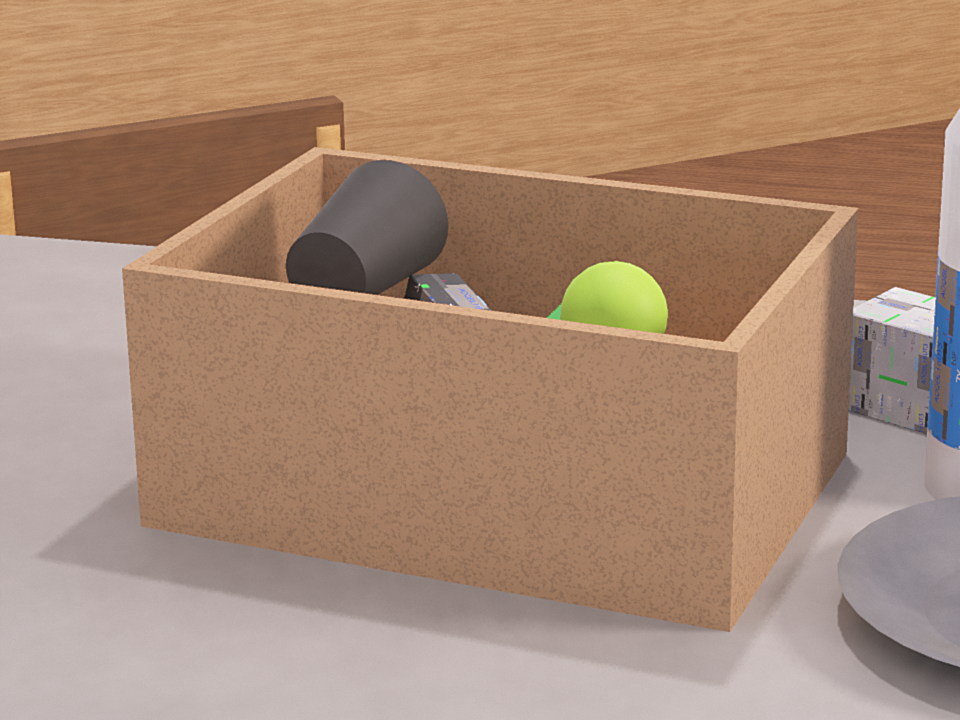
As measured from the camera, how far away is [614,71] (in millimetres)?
5177

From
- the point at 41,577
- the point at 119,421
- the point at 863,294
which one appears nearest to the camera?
the point at 41,577

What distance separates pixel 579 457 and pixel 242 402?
21.3cm

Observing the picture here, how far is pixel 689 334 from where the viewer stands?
1.59 m

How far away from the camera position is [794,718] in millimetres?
1277

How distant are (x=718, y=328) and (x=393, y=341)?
28.3 cm

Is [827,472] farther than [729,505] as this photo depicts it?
Yes

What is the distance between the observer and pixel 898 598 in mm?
1382

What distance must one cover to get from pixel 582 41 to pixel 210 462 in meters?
3.75

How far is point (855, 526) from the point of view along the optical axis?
1489 millimetres

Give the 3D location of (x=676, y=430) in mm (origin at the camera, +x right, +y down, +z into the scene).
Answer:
(108, 39, 1333)

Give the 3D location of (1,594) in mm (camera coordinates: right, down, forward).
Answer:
(-280, 137, 1420)

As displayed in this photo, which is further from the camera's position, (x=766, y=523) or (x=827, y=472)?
(x=827, y=472)

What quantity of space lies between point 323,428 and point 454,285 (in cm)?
15.9

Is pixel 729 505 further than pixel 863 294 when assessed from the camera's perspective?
No

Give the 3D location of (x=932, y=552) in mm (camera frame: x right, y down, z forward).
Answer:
(268, 114, 1433)

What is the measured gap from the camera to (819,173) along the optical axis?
5231 millimetres

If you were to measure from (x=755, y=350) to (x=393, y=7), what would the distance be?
3655 millimetres

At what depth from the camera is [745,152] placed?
5380mm

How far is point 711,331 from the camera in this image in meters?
1.58

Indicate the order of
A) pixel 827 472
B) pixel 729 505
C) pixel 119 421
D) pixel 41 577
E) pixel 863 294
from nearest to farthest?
pixel 729 505
pixel 41 577
pixel 827 472
pixel 119 421
pixel 863 294

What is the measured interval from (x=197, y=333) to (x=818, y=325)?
373 millimetres

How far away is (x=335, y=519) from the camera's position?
144.3cm
